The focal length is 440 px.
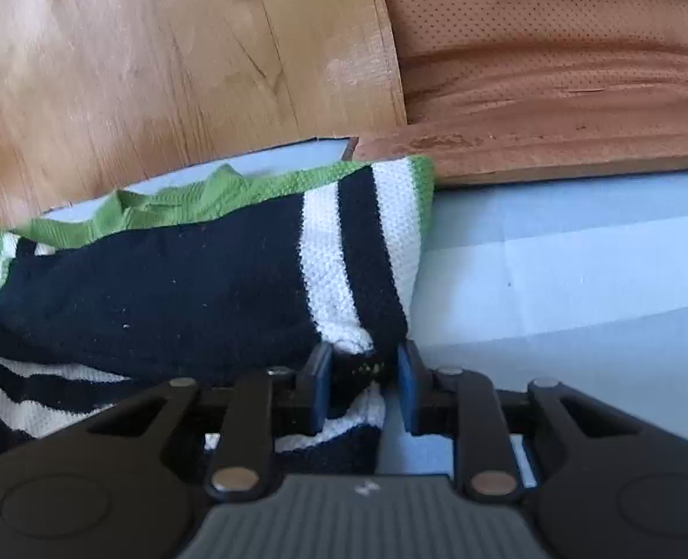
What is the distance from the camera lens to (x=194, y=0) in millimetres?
318

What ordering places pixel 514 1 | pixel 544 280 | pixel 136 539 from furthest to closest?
pixel 514 1 → pixel 544 280 → pixel 136 539

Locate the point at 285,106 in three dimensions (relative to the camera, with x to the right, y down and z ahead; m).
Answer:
(-0.052, -0.150, 0.362)

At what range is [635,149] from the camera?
210 millimetres

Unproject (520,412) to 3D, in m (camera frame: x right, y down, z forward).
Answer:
(0.037, 0.029, 0.086)

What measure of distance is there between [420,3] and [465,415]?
343mm

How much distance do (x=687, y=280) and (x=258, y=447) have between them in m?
0.174

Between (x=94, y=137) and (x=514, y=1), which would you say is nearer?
(x=514, y=1)

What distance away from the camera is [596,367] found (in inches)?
5.18

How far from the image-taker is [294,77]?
34.6 centimetres

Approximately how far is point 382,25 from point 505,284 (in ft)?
0.825

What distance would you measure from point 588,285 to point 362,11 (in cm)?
27.8

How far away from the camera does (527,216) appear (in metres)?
0.200

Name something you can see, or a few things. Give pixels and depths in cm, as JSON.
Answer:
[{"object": "cloth", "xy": [609, 283], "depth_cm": 15.4}, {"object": "brown mat", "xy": [550, 48], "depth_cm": 31.4}]

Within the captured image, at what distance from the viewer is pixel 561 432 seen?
2.67 inches

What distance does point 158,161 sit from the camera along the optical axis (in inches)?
15.97

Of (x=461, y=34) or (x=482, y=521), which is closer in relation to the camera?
(x=482, y=521)

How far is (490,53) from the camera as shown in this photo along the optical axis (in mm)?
322
